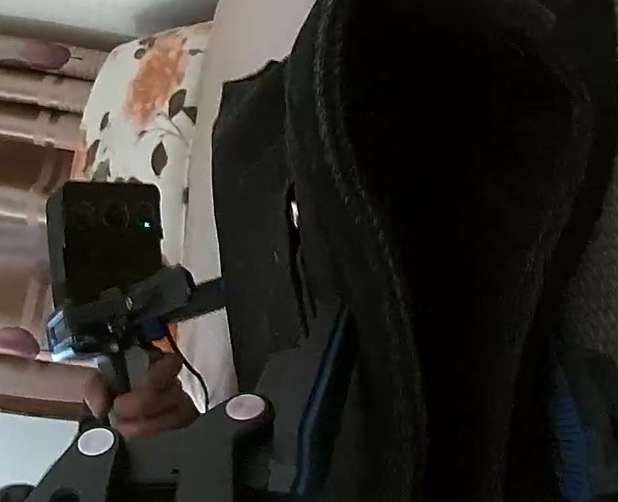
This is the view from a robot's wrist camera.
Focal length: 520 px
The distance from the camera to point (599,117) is 0.098 m.
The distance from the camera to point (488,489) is 0.086 m.
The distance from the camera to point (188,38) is 0.850 m.
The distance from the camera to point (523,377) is 0.090 m.
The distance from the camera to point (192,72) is 0.827 m.
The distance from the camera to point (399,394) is 0.090 m.
